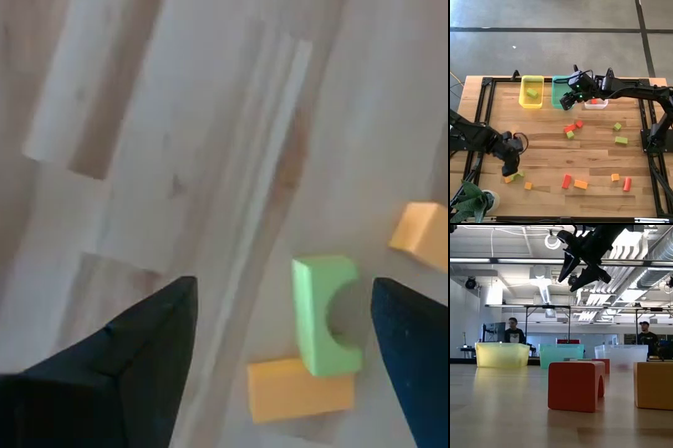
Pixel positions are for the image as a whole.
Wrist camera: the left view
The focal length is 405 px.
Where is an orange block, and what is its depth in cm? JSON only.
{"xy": [302, 388], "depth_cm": 23.2}
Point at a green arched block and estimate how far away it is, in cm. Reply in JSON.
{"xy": [313, 316], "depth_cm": 21.0}
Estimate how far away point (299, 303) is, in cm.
22.8
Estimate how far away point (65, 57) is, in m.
0.206
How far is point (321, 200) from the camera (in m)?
0.235
